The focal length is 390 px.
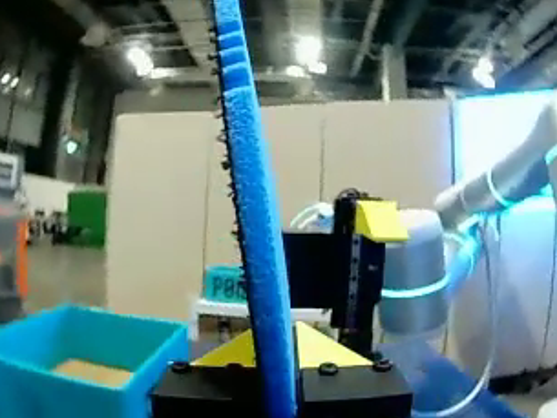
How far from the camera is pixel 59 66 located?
6562 millimetres

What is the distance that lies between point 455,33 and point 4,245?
6944 millimetres

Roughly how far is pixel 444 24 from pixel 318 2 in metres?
2.245

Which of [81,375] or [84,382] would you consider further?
[81,375]

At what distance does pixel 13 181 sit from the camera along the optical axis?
2.693 metres

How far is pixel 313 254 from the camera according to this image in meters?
0.315

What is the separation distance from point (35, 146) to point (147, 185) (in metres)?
5.201

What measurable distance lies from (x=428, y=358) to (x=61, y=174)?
7366 millimetres

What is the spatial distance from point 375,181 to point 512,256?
1027mm

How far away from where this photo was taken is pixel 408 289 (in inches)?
18.02

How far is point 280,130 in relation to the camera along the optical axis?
2.466 meters

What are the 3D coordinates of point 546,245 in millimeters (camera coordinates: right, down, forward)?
(1741, 276, 2072)

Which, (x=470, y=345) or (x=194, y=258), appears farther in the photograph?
(x=194, y=258)

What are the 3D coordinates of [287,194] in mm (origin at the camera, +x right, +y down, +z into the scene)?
(57, -91, 2435)

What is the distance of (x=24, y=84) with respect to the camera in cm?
582.1

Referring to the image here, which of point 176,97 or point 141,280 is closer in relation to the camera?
point 141,280

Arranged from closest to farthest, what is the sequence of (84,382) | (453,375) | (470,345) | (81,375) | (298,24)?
(84,382) < (81,375) < (453,375) < (470,345) < (298,24)

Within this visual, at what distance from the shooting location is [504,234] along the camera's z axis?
2.122 meters

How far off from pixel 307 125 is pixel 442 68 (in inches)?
199.97

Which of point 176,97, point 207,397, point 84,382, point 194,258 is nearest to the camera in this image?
point 207,397

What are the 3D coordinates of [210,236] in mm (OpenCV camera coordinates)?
(-452, 187, 2562)

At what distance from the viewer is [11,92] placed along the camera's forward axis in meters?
5.547

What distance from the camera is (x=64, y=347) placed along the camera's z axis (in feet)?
2.486
